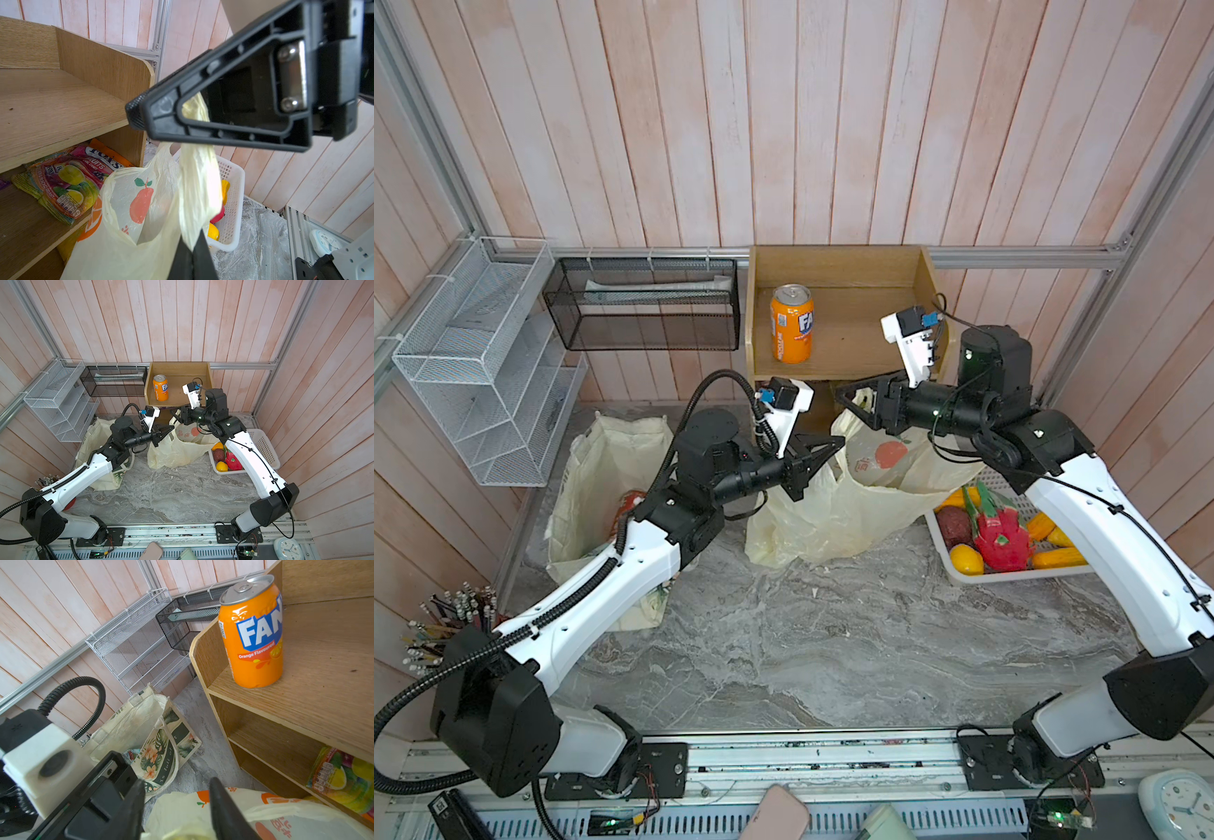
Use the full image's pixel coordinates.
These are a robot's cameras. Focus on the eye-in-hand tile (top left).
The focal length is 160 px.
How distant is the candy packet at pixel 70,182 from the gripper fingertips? 275 mm
